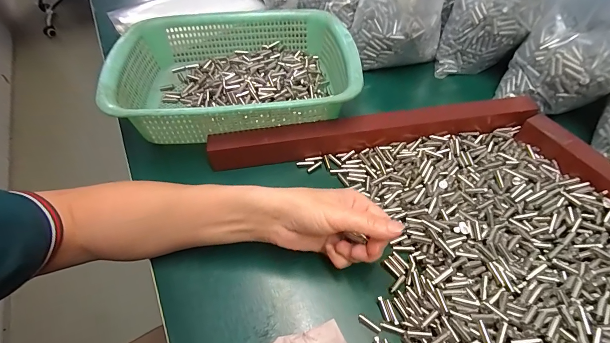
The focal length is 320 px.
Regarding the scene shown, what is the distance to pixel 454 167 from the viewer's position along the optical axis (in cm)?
36.9

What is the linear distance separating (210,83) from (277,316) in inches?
12.57

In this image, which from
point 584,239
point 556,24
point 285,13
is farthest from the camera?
point 285,13

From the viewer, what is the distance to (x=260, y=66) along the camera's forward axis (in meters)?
0.45

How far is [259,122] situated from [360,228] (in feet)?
0.60

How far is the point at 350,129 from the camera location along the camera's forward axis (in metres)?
0.38

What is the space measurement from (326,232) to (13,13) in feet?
8.23

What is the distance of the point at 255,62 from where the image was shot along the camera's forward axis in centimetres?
46.1

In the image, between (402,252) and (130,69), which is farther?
(130,69)

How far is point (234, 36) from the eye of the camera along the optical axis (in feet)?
1.59

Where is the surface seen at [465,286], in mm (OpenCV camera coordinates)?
(137, 99, 273)

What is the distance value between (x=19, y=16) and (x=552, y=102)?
2589 millimetres

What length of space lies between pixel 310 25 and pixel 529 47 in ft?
0.97

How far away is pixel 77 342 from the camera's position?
1.412ft

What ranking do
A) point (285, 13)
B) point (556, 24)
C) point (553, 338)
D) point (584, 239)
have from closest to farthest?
point (553, 338)
point (584, 239)
point (556, 24)
point (285, 13)

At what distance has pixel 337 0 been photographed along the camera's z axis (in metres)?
0.49

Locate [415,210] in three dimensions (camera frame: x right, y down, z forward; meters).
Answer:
(0.113, 0.040, 0.326)

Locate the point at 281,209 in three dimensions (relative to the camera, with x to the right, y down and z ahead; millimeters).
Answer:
(-20, 31, 263)

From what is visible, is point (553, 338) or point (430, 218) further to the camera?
point (430, 218)

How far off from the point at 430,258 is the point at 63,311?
1.545 ft

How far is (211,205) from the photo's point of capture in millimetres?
280

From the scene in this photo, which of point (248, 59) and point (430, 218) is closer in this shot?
point (430, 218)

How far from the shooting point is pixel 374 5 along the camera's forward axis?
0.46 metres
